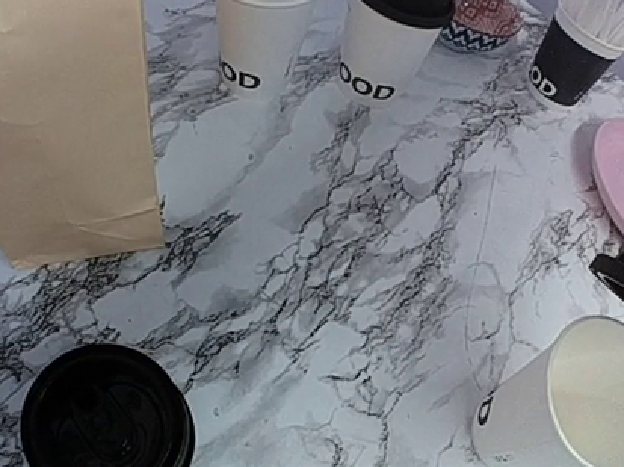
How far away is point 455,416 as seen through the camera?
32.2cm

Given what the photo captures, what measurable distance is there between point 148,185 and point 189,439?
0.143 m

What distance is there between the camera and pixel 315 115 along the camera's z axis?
43.6 centimetres

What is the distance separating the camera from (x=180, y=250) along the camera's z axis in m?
0.348

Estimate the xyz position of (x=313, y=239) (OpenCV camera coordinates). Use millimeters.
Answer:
(1, 4, 372)

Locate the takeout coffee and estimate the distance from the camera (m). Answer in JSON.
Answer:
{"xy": [393, 29], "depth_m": 0.364}

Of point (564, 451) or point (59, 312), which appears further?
point (59, 312)

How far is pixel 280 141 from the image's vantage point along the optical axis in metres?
0.415

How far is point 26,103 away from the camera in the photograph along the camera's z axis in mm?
196

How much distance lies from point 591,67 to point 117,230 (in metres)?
0.463

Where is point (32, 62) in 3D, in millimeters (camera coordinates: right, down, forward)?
(-114, -71, 181)

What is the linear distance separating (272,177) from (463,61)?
27.8cm

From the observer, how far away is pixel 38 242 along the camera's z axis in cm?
29.3

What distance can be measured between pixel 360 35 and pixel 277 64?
0.235ft

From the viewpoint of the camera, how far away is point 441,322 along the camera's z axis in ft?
1.168

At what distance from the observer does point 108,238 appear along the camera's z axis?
31.2 centimetres

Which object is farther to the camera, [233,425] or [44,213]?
[233,425]

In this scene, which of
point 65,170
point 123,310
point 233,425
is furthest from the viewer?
point 123,310
